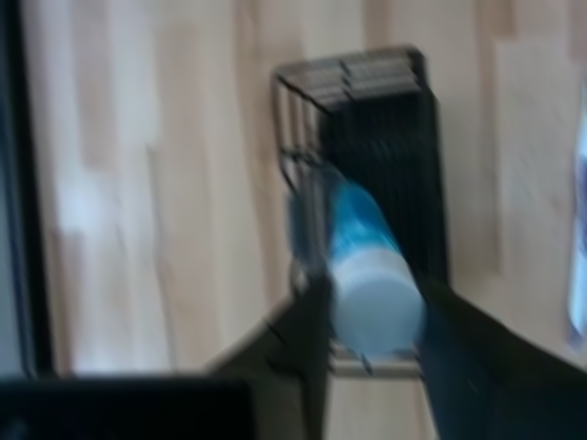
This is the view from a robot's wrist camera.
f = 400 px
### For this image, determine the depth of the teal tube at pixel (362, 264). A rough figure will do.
Approximately 92 mm

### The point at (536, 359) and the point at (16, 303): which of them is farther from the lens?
The point at (16, 303)

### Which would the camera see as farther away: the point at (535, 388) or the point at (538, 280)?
The point at (538, 280)

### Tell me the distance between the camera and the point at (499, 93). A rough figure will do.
Approximately 248 mm

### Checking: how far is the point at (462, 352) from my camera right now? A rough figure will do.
Approximately 67 mm

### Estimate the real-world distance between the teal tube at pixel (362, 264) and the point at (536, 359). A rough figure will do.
Approximately 42 mm

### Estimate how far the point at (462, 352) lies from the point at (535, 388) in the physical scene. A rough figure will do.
Approximately 19 mm

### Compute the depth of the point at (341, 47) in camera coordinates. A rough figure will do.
Approximately 286 mm

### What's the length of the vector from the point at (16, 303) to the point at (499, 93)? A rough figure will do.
Approximately 453 mm

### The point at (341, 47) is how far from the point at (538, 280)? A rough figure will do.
Approximately 213 mm

